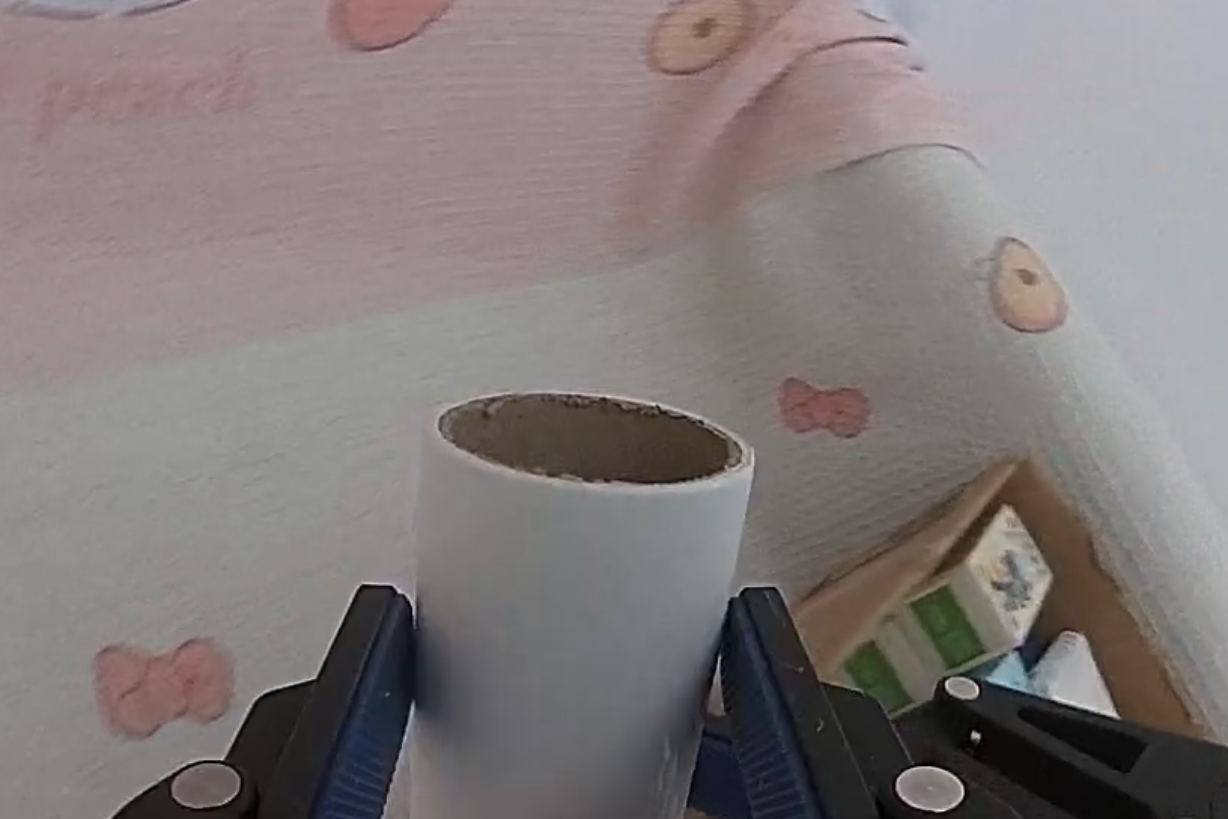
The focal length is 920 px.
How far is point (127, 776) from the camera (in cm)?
27.0
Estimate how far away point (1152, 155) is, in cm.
55.0
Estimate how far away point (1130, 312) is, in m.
0.545
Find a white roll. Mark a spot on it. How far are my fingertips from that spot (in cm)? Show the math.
Where the fingertips would meet: pixel (584, 613), depth ≈ 13.1 cm
White roll: pixel (580, 527), depth ≈ 10.6 cm
Ahead = object depth − fingertip depth = 10.6 − 13.1 = -2.5 cm
Right of the fingertips ≈ 0.0 cm
Down from the fingertips ≈ -1.7 cm
Total distance = √(ahead² + right² + down²) = √((-2.5)² + 0.0² + (-1.7)²) = 3.0 cm
